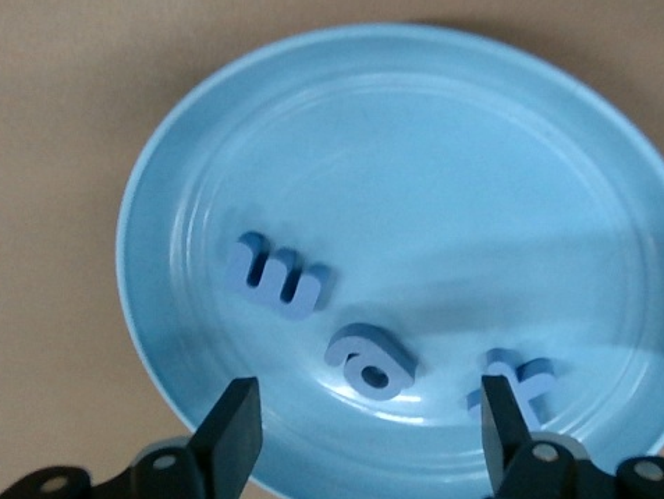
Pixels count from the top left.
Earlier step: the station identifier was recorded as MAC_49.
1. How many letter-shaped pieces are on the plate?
There are three letter-shaped pieces on the plate.
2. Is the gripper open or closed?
The gripper is open.
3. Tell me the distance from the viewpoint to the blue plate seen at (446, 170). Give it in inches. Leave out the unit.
6.9
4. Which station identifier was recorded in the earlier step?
MAC_49
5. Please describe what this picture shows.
The picture shows a light blue round plate on a brown surface with blue letter-shaped pieces lying on it, and two black gripper fingers at the bottom edge.
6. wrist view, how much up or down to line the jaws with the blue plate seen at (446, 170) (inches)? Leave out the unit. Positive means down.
-2.7
